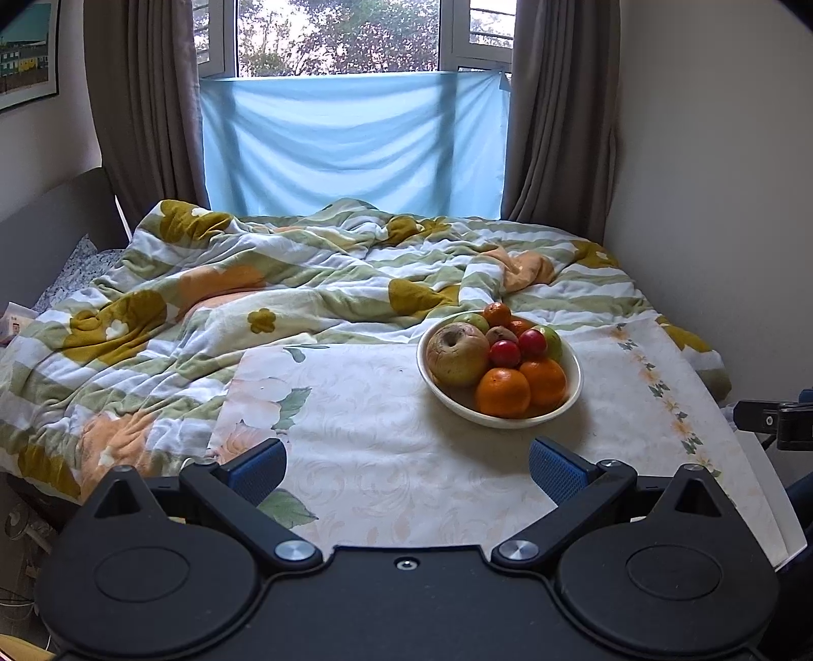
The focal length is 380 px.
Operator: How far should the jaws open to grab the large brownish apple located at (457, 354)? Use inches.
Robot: I'd put it at 2.8 in.
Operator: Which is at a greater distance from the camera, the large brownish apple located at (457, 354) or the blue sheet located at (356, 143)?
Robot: It's the blue sheet.
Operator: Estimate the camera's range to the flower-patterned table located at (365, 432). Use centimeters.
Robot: Somewhere near 37.4 cm.
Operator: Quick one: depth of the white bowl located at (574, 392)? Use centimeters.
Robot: The camera is 37.5 cm from the white bowl located at (574, 392).
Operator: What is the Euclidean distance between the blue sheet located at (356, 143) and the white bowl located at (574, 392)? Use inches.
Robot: Approximately 53.6 in.
